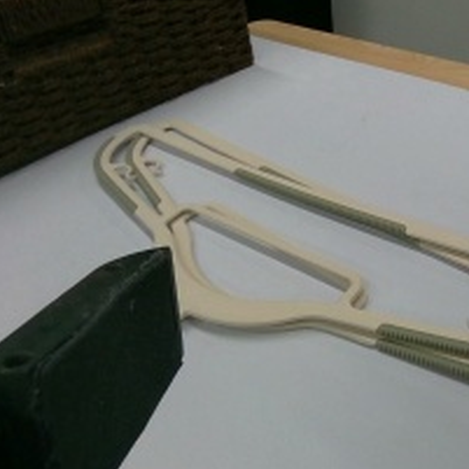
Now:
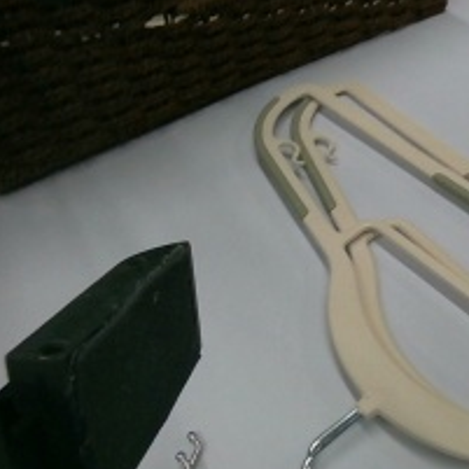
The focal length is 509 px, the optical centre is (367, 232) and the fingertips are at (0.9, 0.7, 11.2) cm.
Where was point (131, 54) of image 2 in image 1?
out of view
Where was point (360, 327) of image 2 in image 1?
[177, 269]
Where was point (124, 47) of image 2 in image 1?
out of view
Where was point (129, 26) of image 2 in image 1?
out of view
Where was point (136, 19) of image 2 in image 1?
out of view
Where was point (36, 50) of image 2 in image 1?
out of view
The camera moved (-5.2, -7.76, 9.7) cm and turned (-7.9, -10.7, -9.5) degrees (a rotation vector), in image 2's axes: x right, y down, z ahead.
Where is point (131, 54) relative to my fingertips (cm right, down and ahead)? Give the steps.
Match in image 1: out of view, so can't triangulate
Depth by eye ≈ 30.3 cm
Right of the camera ≈ -14.2 cm
Down from the camera ≈ -10.7 cm
From the fingertips = (right, down, depth) − fingertips = (-14.2, -10.7, 30.3) − (0.9, 0.7, 11.2) = (-15.1, -11.4, 19.1) cm
Between the fingers? no
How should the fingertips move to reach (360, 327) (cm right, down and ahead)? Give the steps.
Match in image 1: (177, 269)
Lens distortion: small
Without the rotation = (177, 269) rotated by (7.9, 10.7, 9.5) degrees = (281, 176)
Disparity in y = 176 − 327 = -151 px
Pixels from centre = 176 − 232 = -56 px
Depth = (focal length × move down − pixels from centre × move ahead) ÷ disparity = (509 × (-7.76) − (-56) × 9.7) ÷ (-151) = (-3949.84 − (-543.2)) ÷ (-151) = -3406.64 ÷ (-151) = 22.6 cm
Right of the camera = (x − centre x) × depth ÷ focal length = (360 − 367) × 22.6 ÷ 509 = -0.3 cm
Down from the camera = (y − centre y) × depth ÷ focal length = (327 − 232) × 22.6 ÷ 509 = 4.2 cm
From the fingertips = (right, down, depth) − fingertips = (-0.3, 4.2, 22.6) − (0.9, 0.7, 11.2) = (-1.2, 3.5, 11.4) cm
Between the fingers? no
